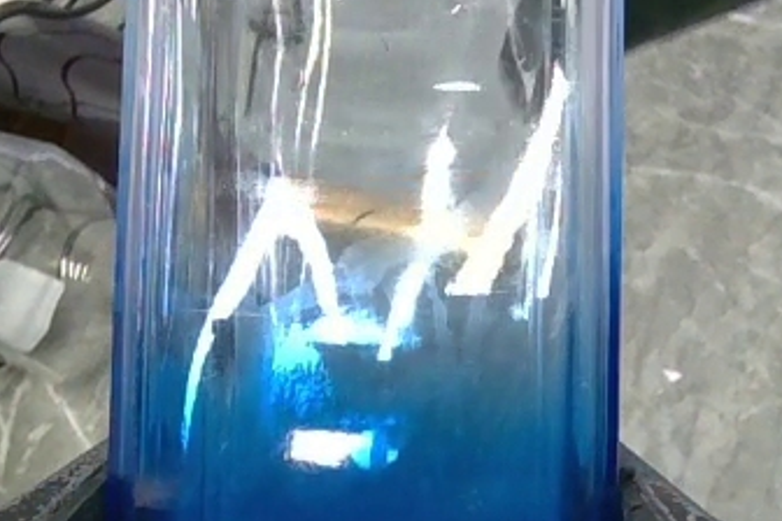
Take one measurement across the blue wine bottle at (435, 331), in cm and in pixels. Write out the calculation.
Physical size ~ 5.7 cm
Opposite edges: (117, 328), (615, 333)
Apparent size = sqrt((615 - 117)**2 + (333 - 328)**2) = 498 px
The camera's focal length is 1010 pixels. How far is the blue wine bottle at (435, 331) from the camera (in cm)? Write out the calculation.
Distance = focal length * physical size / apparent size = 1010 * 5.7 / 498 = 11.6 cm
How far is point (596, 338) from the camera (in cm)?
11.7
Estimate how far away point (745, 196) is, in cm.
40.7
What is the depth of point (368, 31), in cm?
11.7
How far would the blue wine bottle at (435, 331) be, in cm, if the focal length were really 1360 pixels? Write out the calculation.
Distance = focal length * physical size / apparent size = 1360 * 5.7 / 498 = 15.6 cm
